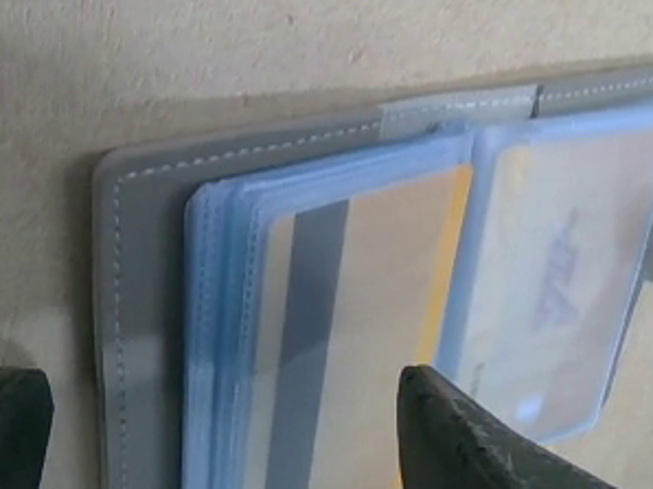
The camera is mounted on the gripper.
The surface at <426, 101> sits 6.8 inches from the camera.
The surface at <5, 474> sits 4.7 inches from the camera.
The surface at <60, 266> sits 5.6 inches from the camera.
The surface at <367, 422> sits 7.3 inches from the camera.
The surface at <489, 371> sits 8.3 inches from the camera.
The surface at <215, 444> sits 6.2 inches from the camera.
